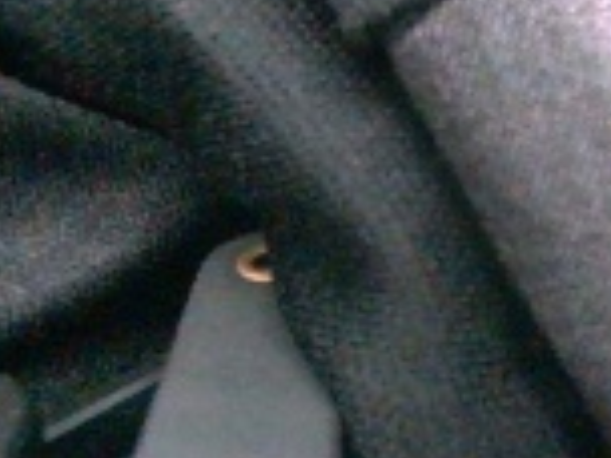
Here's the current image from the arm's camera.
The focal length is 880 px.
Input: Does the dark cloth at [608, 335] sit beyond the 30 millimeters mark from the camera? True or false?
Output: true
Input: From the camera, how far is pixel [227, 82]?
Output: 70 millimeters
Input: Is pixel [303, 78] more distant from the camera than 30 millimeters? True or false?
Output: true
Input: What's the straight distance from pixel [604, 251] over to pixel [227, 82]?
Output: 32 millimeters
